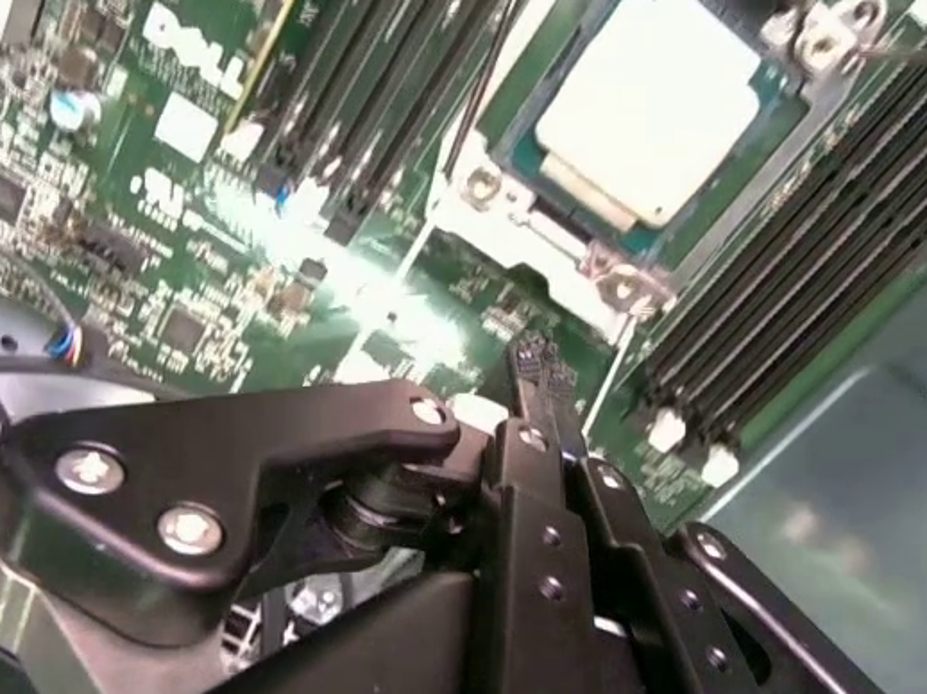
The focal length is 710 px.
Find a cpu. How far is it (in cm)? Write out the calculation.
Location: (654, 108)
Endpoints: (581, 58), (720, 161)
Apparent size = sqrt((720 - 581)^2 + (161 - 58)^2) = 173 px
Actual size ≈ 4.2 cm
Distance = focal length * actual size / apparent size = 710 * 4.2 / 173 = 17.2 cm
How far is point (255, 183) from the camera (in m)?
0.189
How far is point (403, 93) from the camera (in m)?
0.174
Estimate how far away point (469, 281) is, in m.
0.199
